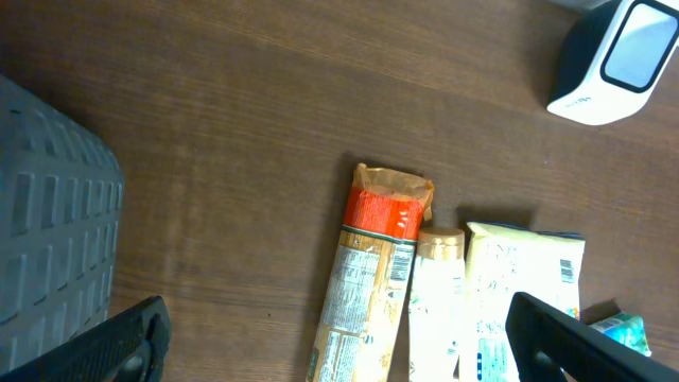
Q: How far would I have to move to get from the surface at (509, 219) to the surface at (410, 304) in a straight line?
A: 0.165 meters
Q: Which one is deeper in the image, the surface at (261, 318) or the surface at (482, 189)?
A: The surface at (482, 189)
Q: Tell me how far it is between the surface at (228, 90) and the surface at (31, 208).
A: 0.223 meters
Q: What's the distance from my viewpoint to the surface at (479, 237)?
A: 0.381 meters
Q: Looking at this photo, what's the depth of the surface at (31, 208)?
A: 0.157 meters
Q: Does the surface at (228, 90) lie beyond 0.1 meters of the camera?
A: Yes
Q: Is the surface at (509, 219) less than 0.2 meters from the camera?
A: No
